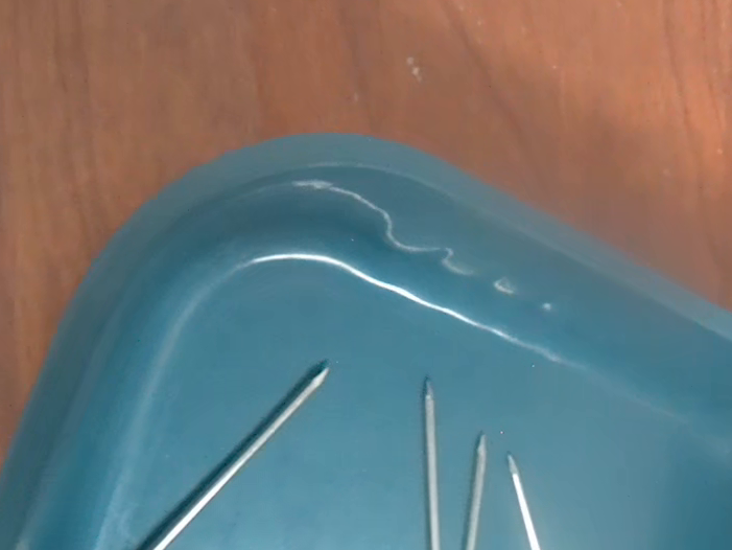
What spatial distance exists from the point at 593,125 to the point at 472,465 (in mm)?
105

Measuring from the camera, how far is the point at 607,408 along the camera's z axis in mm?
213

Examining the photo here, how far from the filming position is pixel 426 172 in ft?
0.438

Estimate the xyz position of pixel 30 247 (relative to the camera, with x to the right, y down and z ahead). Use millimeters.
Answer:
(-76, -5, 181)

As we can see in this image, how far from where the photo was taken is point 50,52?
18.2cm

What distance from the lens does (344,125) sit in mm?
195

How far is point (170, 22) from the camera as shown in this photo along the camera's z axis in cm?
18.7

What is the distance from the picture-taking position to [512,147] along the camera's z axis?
0.678 feet

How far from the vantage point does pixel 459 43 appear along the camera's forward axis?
203mm

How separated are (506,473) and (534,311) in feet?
0.154

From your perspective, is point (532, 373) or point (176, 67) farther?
point (532, 373)

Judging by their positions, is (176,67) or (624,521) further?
(624,521)

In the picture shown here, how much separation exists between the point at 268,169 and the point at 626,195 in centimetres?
13.0

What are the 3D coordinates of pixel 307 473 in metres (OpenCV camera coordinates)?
(-0.014, 0.051, 0.193)

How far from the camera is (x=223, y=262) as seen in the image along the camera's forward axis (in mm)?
188

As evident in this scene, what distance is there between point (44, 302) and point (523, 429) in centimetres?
13.1

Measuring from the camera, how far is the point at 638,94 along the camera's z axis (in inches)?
8.53

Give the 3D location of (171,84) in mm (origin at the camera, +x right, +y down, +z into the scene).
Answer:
(-46, -43, 187)

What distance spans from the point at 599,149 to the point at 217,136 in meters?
0.112

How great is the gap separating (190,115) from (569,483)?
14.6 centimetres
